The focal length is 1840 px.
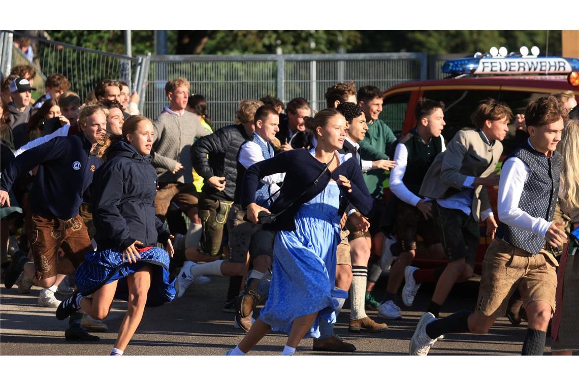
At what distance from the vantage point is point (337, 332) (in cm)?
1482

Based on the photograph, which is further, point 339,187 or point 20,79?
point 20,79

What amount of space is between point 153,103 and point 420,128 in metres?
10.2

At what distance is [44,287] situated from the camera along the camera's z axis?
15.1 metres

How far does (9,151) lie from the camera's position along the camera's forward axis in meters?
14.6

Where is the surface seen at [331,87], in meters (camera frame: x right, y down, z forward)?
(0.36, -0.88, 15.46)

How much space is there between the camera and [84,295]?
12312 mm

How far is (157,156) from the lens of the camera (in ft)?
59.8

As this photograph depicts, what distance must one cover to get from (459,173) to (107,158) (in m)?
3.38

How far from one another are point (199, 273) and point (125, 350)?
355 cm

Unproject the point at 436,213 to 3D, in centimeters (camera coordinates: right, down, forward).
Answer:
(120, 17, 1505)

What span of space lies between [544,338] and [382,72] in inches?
580

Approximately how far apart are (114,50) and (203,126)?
95.0ft

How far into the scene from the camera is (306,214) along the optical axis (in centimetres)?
1177

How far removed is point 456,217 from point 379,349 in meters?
1.73

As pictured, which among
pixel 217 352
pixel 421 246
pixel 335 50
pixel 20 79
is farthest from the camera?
pixel 335 50

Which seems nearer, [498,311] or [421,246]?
[498,311]

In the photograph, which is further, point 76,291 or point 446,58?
point 446,58

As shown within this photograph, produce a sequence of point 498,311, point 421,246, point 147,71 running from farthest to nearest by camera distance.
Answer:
point 147,71
point 421,246
point 498,311

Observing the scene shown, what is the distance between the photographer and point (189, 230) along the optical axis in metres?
19.4

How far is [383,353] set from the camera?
43.7 feet

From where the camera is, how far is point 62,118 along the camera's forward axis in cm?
1736

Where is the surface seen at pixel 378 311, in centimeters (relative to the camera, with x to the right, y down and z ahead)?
(77, 103, 1599)
